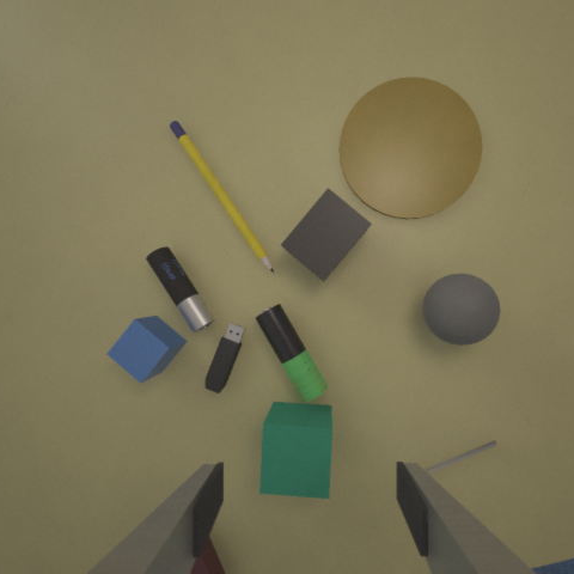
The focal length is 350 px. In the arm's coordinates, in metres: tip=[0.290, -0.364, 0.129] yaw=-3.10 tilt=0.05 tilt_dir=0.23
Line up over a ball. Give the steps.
Ball: pixel (460, 309)
Where the gripper would land: (317, 390)
Error right in the picture ≈ 0.088 m
Error up in the picture ≈ 0.063 m
Picture right, in the arm's axes = (cos(yaw), sin(yaw)) = (cos(-3.10), sin(-3.10)) = (-0.999, -0.042)
Picture up, in the arm's axes = (-sin(yaw), cos(yaw)) = (0.042, -0.999)
Move = error right × picture right + error up × picture up = 0.088 × (-0.999, -0.042) + 0.063 × (0.042, -0.999) = (-0.085, -0.067) m
Target = tip + move = (0.290, -0.364) + (-0.085, -0.067) = (0.205, -0.431) m
Length of the move = √((-0.085)² + (-0.067)²) = 0.108 m
Lined up before moving (within 0.02 m)? 0.108 ≥ 0.02, so no
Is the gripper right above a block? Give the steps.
Block: pixel (297, 450)
Where the gripper would land: (317, 390)
Error right in the picture ≈ -0.012 m
Error up in the picture ≈ -0.026 m
Picture right, in the arm's axes = (cos(yaw), sin(yaw)) = (cos(-3.10), sin(-3.10)) = (-0.999, -0.042)
Picture up, in the arm's axes = (-sin(yaw), cos(yaw)) = (0.042, -0.999)
Move = error right × picture right + error up × picture up = -0.012 × (-0.999, -0.042) + (-0.026) × (0.042, -0.999) = (0.011, 0.026) m
Target = tip + move = (0.290, -0.364) + (0.011, 0.026) = (0.301, -0.338) m
Length of the move = √(0.011² + 0.026²) = 0.028 m
Lined up (within 0.02 m)? 0.028 ≥ 0.02, so no
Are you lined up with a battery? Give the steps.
Battery: pixel (292, 353)
Where the gripper would land: (317, 390)
Error right in the picture ≈ -0.018 m
Error up in the picture ≈ 0.032 m
Picture right, in the arm's axes = (cos(yaw), sin(yaw)) = (cos(-3.10), sin(-3.10)) = (-0.999, -0.042)
Picture up, in the arm's axes = (-sin(yaw), cos(yaw)) = (0.042, -0.999)
Move = error right × picture right + error up × picture up = -0.018 × (-0.999, -0.042) + 0.032 × (0.042, -0.999) = (0.019, -0.031) m
Target = tip + move = (0.290, -0.364) + (0.019, -0.031) = (0.309, -0.395) m
Length of the move = √(0.019² + (-0.031)²) = 0.036 m
Lined up (within 0.02 m)? 0.036 ≥ 0.02, so no
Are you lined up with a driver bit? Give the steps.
Driver bit: pixel (462, 456)
Where the gripper would land: (317, 390)
Error right in the picture ≈ 0.105 m
Error up in the picture ≈ -0.046 m
Picture right, in the arm's axes = (cos(yaw), sin(yaw)) = (cos(-3.10), sin(-3.10)) = (-0.999, -0.042)
Picture up, in the arm's axes = (-sin(yaw), cos(yaw)) = (0.042, -0.999)
Move = error right × picture right + error up × picture up = 0.105 × (-0.999, -0.042) + (-0.046) × (0.042, -0.999) = (-0.107, 0.042) m
Target = tip + move = (0.290, -0.364) + (-0.107, 0.042) = (0.183, -0.322) m
Length of the move = √((-0.107)² + 0.042²) = 0.115 m
Lined up (within 0.02 m)? 0.115 ≥ 0.02, so no
